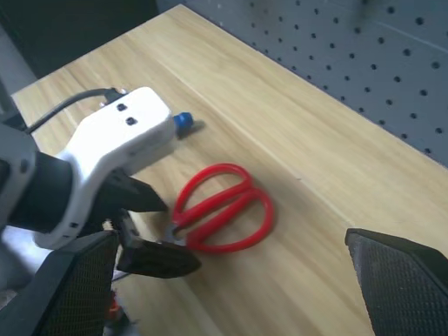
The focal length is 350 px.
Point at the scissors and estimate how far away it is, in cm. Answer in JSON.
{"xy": [239, 195], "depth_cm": 31.3}
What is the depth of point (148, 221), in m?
0.323
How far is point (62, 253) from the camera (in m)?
0.081
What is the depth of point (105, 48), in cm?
52.8
